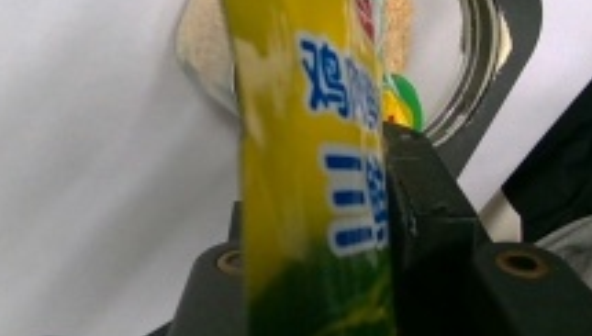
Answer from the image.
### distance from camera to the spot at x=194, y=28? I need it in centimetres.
The spot at x=194, y=28 lies at roughly 20.2 centimetres from the camera.

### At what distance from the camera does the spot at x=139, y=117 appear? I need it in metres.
From the lens, the spot at x=139, y=117 is about 0.213 metres away.

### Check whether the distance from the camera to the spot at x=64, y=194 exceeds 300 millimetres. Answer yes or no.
No

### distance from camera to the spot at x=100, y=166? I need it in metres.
Along the camera's viewing axis, the spot at x=100, y=166 is 0.214 metres out.

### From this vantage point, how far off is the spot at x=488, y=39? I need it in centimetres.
The camera is separated from the spot at x=488, y=39 by 16.6 centimetres.

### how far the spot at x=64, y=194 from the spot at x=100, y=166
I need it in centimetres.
Going straight from the spot at x=64, y=194 to the spot at x=100, y=166 covers 1.6 centimetres.

